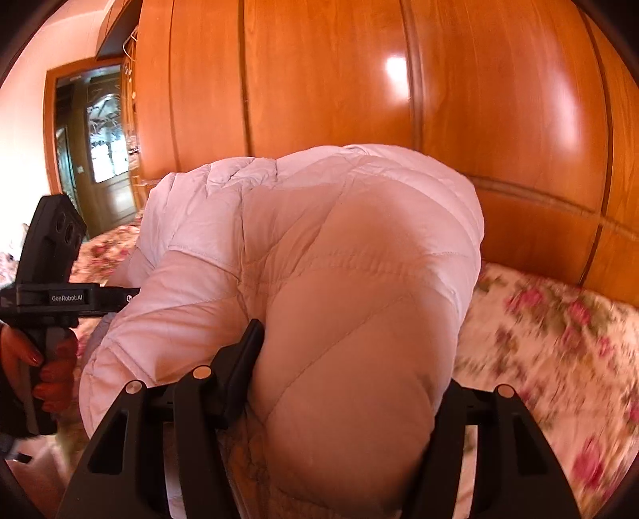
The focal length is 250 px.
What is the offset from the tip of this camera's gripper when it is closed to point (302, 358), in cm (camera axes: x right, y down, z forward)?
(-0.6, -0.6, -5.0)

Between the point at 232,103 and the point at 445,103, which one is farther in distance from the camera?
the point at 232,103

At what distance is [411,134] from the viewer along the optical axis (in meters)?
0.367

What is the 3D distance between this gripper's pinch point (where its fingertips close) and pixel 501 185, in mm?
407

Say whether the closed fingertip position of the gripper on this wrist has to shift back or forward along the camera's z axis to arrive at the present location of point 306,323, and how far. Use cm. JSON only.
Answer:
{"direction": "back", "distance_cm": 4.2}

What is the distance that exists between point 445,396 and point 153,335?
0.132 metres

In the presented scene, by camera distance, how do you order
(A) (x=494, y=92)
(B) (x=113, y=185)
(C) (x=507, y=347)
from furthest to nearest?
(B) (x=113, y=185) → (A) (x=494, y=92) → (C) (x=507, y=347)

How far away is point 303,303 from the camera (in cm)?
9.4

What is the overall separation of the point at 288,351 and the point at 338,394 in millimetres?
27

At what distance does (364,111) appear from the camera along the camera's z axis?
384mm

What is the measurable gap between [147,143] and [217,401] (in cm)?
117.8

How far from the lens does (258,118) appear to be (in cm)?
49.9

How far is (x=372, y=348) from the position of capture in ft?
0.232

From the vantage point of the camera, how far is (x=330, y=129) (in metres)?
0.436

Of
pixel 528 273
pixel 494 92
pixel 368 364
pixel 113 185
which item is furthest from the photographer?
pixel 113 185

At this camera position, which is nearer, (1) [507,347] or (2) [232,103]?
(1) [507,347]

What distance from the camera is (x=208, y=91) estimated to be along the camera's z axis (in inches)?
20.52

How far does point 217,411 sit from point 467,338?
0.266 m

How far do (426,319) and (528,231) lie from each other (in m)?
0.431

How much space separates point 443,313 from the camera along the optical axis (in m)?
0.080

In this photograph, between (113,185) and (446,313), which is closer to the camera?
(446,313)

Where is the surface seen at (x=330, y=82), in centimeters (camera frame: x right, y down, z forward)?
(2.4, -36.0, 38.2)

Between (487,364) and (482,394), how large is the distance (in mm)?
188

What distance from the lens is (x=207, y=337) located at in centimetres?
11.4

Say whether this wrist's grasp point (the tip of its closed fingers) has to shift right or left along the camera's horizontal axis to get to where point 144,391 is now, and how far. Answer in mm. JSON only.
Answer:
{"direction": "left", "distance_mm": 59}

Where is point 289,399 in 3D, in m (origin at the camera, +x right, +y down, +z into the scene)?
(-0.009, 0.042, 0.071)

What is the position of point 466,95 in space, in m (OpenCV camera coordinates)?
(0.245, -0.285, 0.277)
